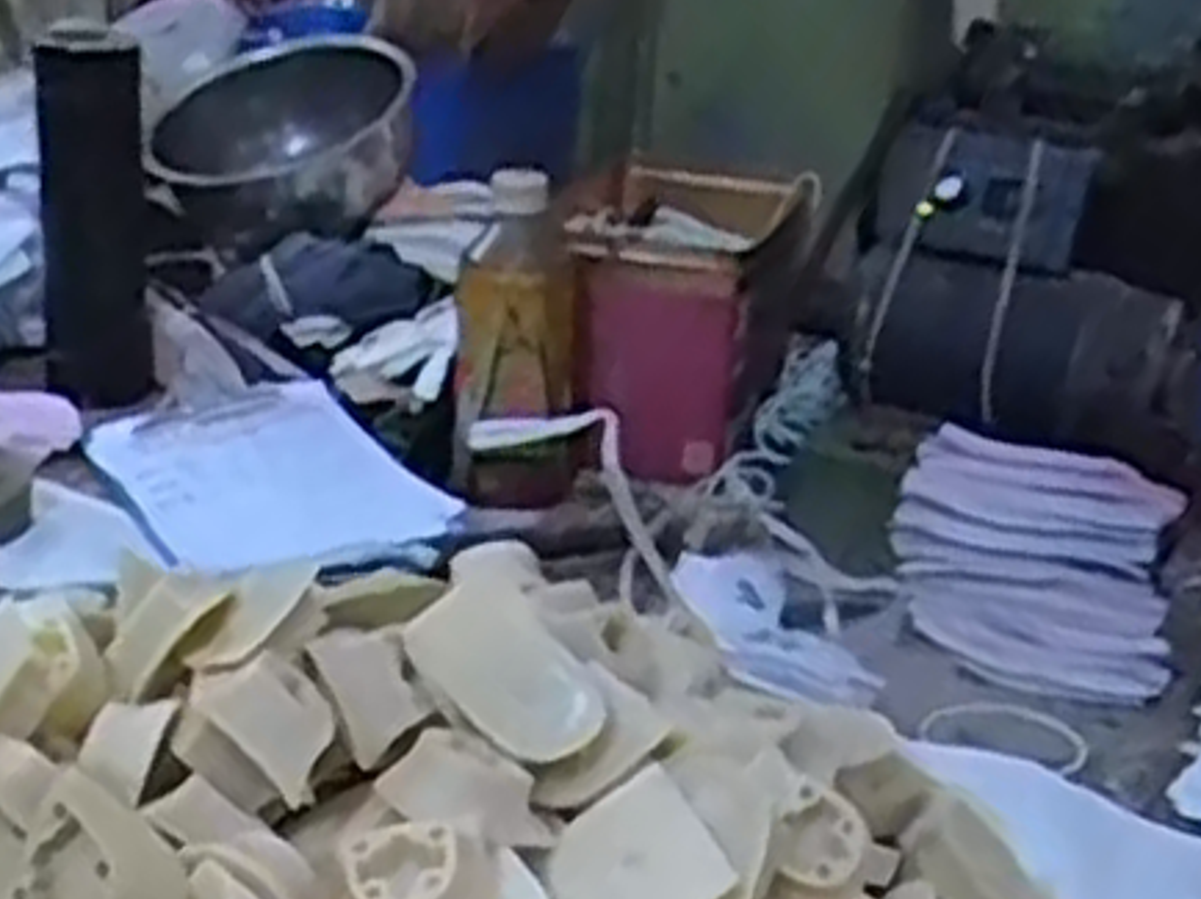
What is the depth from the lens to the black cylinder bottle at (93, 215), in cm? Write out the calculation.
Edges: (84, 23), (100, 409)
True span across the view: about 23.8 cm
Apparent span = sqrt((100 - 84)^2 + (409 - 23)^2) = 386 px
Focal length: about 1790 px
Depth = focal length * true span / apparent span = 1790 * 23.8 / 386 = 110.4 cm
